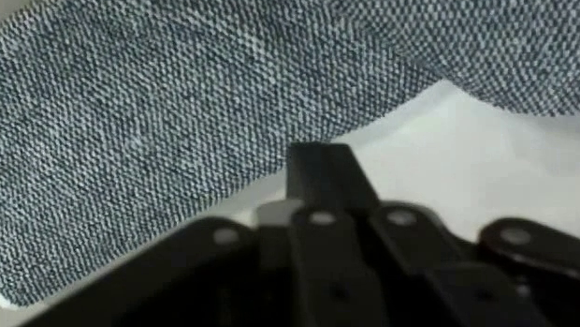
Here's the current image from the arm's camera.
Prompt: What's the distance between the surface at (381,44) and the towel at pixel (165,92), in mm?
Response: roughly 102 millimetres

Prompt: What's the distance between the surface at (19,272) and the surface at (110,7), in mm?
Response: roughly 150 millimetres

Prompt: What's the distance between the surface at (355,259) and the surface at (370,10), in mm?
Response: roughly 208 millimetres

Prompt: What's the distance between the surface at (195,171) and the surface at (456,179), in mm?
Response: roughly 140 millimetres

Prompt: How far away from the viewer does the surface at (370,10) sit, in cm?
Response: roughly 30.4 centimetres

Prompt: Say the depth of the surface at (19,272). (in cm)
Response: roughly 34.9 centimetres

